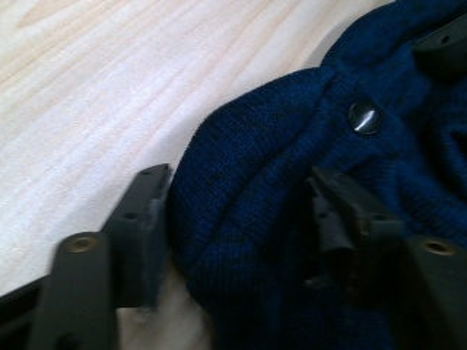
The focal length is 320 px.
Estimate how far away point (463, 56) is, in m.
0.115
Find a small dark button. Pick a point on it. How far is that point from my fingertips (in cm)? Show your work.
Where the fingertips would meet: pixel (241, 193), depth ≈ 11.2 cm
Small dark button: pixel (365, 118), depth ≈ 9.5 cm
Forward = object depth - fingertip depth = 9.5 - 11.2 = -1.7 cm
Right of the fingertips ≈ 3.6 cm
Down from the fingertips ≈ -2.4 cm
Total distance = sqrt(forward^2 + right^2 + down^2) = sqrt((-1.7)^2 + 3.6^2 + (-2.4)^2) = 4.6 cm
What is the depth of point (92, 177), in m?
0.109
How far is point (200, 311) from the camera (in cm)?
10.5
